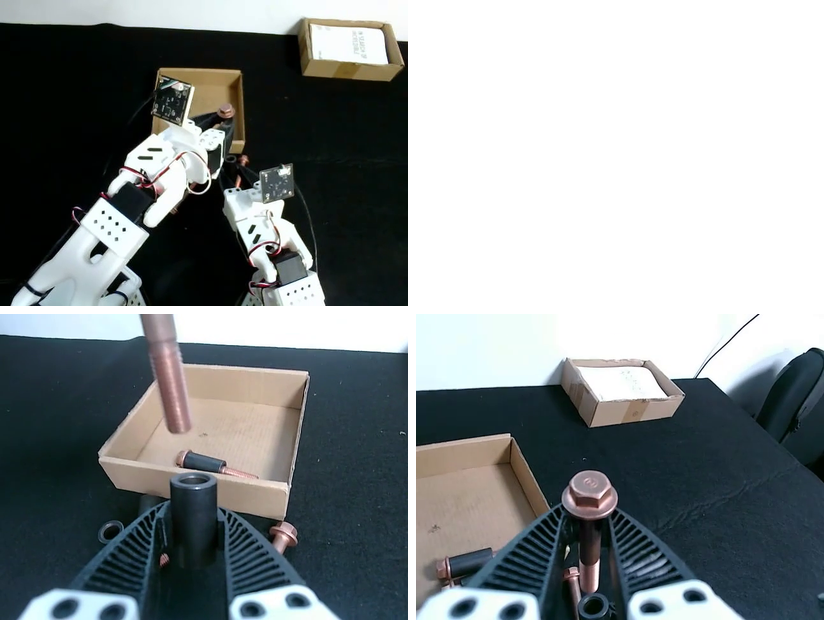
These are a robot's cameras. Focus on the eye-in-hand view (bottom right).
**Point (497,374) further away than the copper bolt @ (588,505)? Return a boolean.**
True

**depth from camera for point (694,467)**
Somewhere near 44.7 centimetres.

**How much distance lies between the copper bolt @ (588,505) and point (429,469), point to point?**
Looks like 23.7 centimetres.

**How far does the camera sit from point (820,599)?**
Roughly 35.9 centimetres from the viewpoint.

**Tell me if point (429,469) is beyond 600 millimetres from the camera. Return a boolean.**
False

